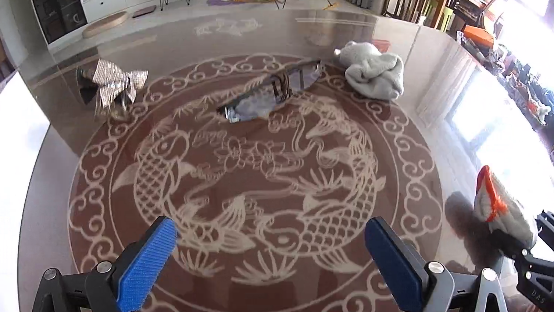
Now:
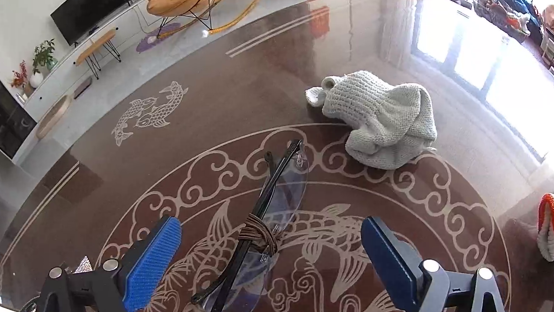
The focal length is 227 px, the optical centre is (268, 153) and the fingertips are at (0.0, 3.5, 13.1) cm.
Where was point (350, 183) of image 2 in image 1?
[341, 93]
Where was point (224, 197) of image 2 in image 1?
[265, 73]
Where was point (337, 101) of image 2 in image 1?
[348, 50]
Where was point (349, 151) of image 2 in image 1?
[346, 74]
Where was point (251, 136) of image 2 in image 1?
[293, 57]
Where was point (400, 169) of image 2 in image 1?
[374, 101]
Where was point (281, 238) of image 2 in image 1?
[290, 98]
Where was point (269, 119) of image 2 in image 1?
[309, 54]
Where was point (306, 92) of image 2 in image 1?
[335, 49]
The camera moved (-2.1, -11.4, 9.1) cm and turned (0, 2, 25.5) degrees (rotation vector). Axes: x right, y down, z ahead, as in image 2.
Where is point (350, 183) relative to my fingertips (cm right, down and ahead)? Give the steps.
Same point in image 1: (341, 93)
Lens distortion: too large to triangulate
Depth ≈ 15.0 cm
Right of the camera ≈ 5.7 cm
Down from the camera ≈ 2.1 cm
Offset = (right, down, depth) - fingertips = (5.7, 2.1, 15.0) - (0.0, 3.5, 13.1) = (5.7, -1.4, 1.9) cm
Between the fingers? no
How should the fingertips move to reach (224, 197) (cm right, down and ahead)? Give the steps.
Same point in image 1: (265, 73)
Lens distortion: small
With the camera's turn undone = (265, 73) rotated by (0, -2, -25.5) degrees = (223, 84)
Parallax in y = 84 - 197 = -113 px
Pixels from centre = 84 - 153 = -69 px
Depth = (focal length · move down - pixels from centre · move ahead) / parallax = (227 · (-11.4) - (-69) · 9.1) / (-113) = (-2587.8 - (-627.9)) / (-113) = -1959.9 / (-113) = 17.3 cm
Right of the camera = (x - centre x) · depth / focal length = (224 - 268) · 17.3 / 227 = -3.4 cm
Down from the camera = (y - centre y) · depth / focal length = (197 - 153) · 17.3 / 227 = 3.4 cm
Offset = (right, down, depth) - fingertips = (-3.4, 3.4, 17.3) - (0.0, 3.5, 13.1) = (-3.4, -0.1, 4.2) cm
Between the fingers? no
